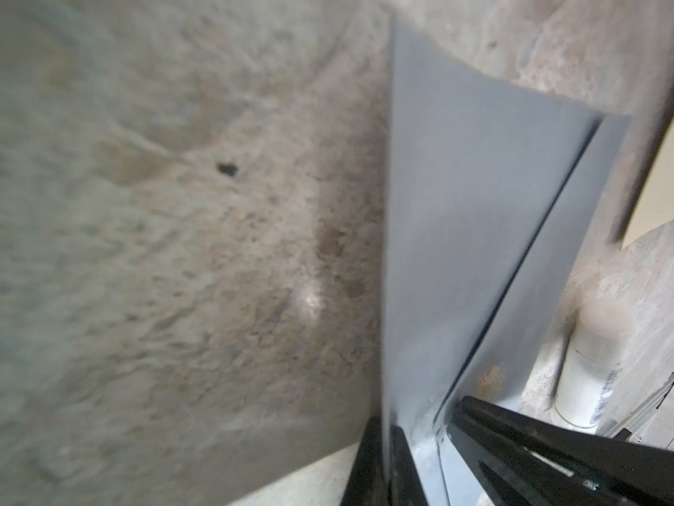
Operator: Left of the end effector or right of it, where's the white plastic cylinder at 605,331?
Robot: Right
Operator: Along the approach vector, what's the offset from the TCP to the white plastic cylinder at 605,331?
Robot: 5.0 cm
